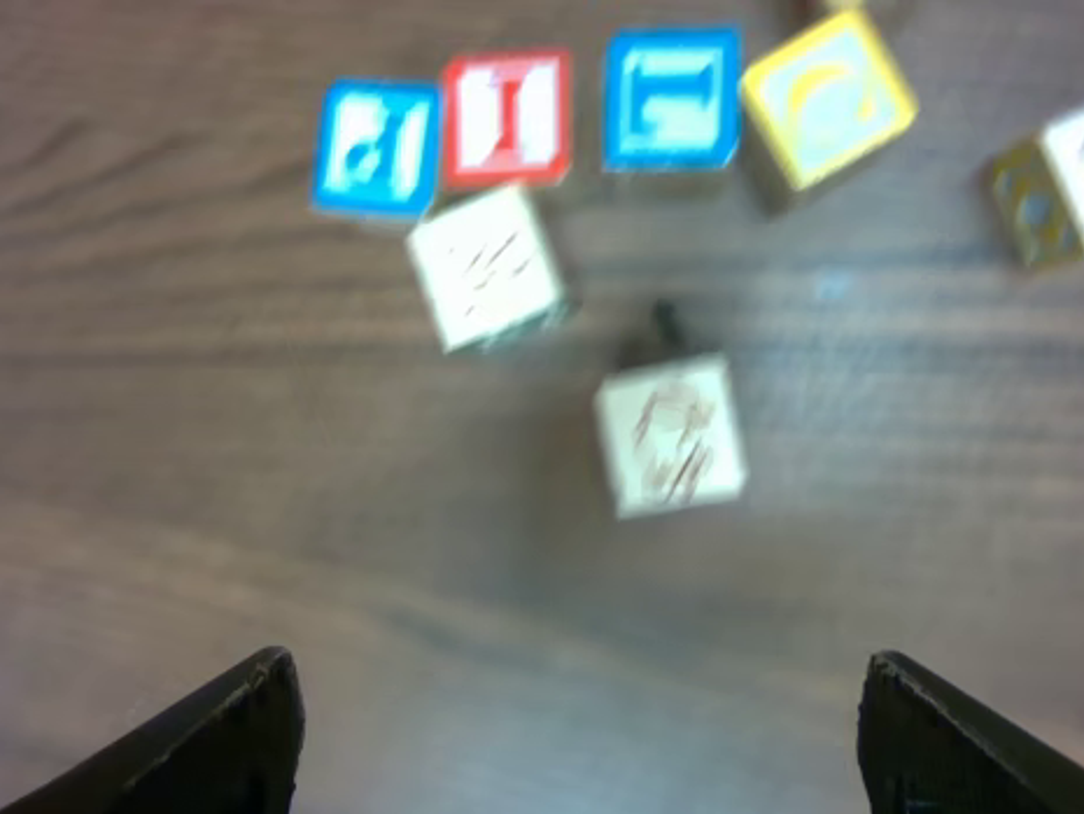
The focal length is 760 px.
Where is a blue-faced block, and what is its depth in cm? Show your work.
Pixel: (383, 115)
Edges: (372, 215), (384, 81)
Span in pixels = √((384 - 372)² + (215 - 81)²) = 135 px
Physical span ≈ 3.2 cm
Depth = focal length · physical span / span in pixels = 760 · 3.2 / 135 = 18.0 cm
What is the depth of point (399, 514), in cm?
21.6
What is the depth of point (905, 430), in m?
0.196
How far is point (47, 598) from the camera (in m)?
0.234
